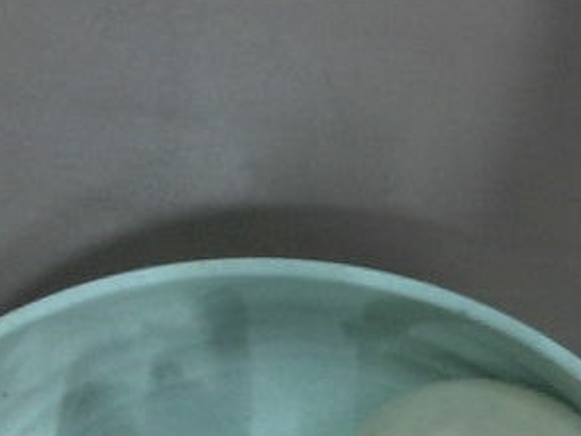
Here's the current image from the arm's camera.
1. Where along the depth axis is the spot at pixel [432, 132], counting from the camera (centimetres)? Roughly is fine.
about 18 cm
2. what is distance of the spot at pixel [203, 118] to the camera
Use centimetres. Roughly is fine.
about 18 cm
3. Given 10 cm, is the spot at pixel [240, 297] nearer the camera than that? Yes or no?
no
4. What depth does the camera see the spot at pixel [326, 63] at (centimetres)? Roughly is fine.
about 18 cm
